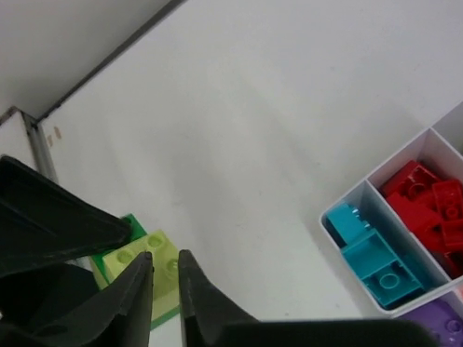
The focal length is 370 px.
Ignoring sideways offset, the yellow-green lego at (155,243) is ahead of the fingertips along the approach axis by 1.6 cm.
